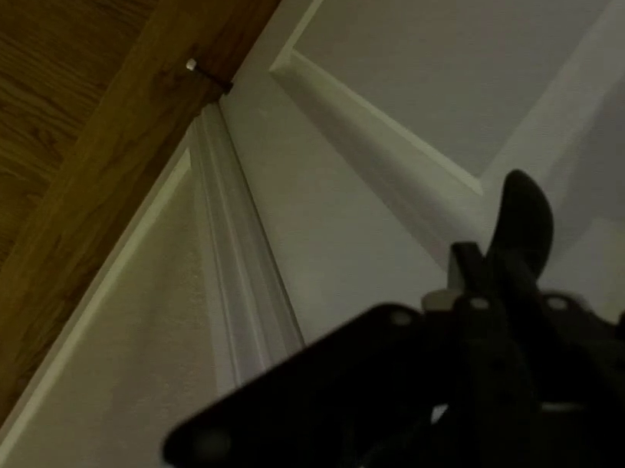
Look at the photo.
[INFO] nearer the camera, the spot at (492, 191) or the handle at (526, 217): the handle at (526, 217)
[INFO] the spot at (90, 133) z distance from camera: 101.5 centimeters
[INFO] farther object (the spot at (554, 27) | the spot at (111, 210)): the spot at (111, 210)
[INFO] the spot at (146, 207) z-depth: 102.3 centimeters
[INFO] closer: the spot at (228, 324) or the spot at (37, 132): the spot at (228, 324)
